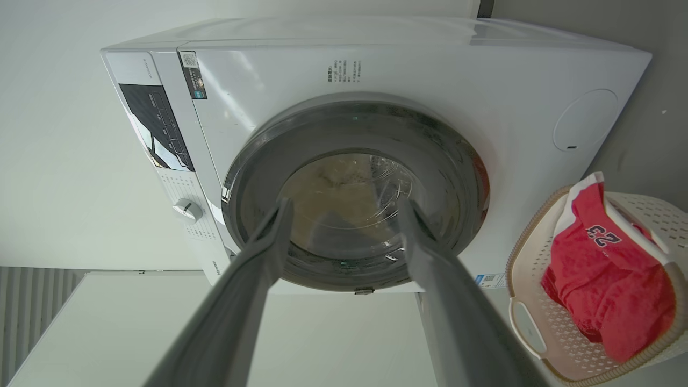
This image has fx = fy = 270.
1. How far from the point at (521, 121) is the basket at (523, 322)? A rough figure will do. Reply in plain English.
The segment joining the basket at (523, 322) and the point at (521, 121) has a length of 38 centimeters.
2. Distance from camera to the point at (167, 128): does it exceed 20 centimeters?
Yes.
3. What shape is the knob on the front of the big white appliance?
The knob is round.
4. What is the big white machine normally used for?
It is normally used for washing clothes.
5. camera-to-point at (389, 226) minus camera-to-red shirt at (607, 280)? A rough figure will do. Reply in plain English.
Depth-wise, the point at (389, 226) exceeds the red shirt at (607, 280) by 22 centimeters.
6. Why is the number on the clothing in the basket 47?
It's actually 23.
